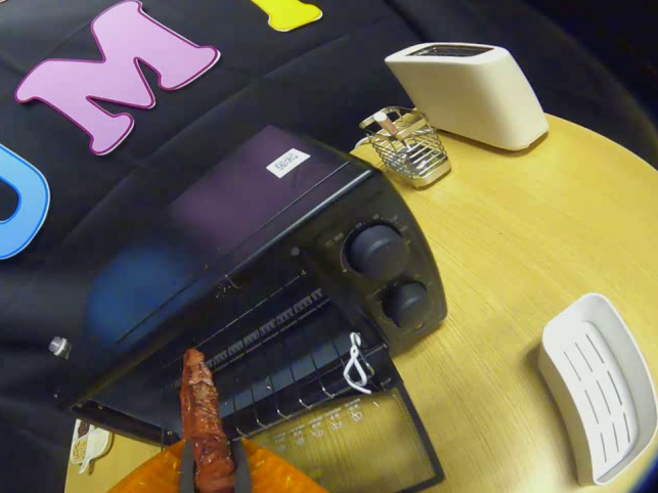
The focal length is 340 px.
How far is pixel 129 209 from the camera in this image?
611 millimetres

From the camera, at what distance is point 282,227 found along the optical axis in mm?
184

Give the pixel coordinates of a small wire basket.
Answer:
[410, 146]

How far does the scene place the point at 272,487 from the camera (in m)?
0.080

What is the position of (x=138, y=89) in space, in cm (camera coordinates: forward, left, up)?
(52.8, 32.9, 38.6)

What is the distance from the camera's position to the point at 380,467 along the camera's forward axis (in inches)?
8.70

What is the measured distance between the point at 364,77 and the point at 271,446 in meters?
0.830

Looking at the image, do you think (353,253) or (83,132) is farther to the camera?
(83,132)

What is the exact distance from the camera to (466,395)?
244 millimetres

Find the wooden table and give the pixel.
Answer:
[528,233]

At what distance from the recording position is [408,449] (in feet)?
0.740

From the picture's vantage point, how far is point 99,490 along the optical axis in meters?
0.296

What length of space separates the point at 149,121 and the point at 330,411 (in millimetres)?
652

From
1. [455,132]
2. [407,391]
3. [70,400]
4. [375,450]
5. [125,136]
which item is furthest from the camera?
[125,136]

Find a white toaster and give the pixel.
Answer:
(467, 90)

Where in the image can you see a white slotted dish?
(600, 402)

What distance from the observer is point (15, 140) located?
1.431 ft

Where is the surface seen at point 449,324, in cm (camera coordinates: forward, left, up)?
(30.7, -12.3, -7.8)

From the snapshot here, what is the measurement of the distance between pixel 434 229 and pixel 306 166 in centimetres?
24.2

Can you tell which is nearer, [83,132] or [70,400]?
[70,400]

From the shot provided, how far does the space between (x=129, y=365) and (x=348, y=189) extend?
194mm

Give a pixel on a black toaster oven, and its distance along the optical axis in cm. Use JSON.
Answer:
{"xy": [262, 264], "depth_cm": 17.8}
